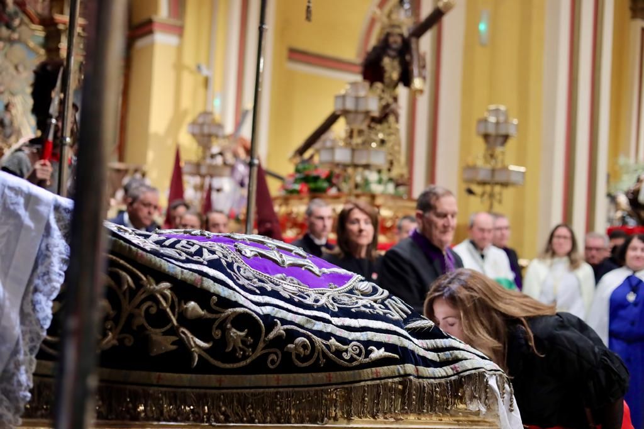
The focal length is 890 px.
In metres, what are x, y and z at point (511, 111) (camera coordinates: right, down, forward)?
(2.15, -1.16, 10.07)

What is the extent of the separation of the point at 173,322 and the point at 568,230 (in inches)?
189

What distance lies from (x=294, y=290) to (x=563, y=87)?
8.25 metres

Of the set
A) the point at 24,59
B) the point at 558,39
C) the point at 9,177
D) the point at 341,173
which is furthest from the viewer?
the point at 24,59

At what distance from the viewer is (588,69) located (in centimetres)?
981

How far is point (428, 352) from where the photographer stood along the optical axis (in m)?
2.10

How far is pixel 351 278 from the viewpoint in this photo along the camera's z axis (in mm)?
2266

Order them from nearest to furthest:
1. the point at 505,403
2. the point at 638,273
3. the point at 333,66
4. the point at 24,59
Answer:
the point at 505,403
the point at 638,273
the point at 24,59
the point at 333,66

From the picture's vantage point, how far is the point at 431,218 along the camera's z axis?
4.16 meters

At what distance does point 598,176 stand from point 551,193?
0.68m

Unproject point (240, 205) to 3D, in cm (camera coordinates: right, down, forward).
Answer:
(-100, -11, 1089)

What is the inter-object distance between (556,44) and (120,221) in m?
5.96

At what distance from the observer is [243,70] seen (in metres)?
13.3

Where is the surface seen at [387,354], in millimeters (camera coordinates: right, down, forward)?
(147, 317, 2012)

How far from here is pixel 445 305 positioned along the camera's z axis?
103 inches

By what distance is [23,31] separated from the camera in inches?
494

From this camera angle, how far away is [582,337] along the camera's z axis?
8.88 ft

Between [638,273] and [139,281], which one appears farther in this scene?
[638,273]

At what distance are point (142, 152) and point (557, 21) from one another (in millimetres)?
6216

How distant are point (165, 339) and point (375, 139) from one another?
7.14 m

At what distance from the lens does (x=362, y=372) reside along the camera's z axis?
1.97 m

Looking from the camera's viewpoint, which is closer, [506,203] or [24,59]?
[506,203]
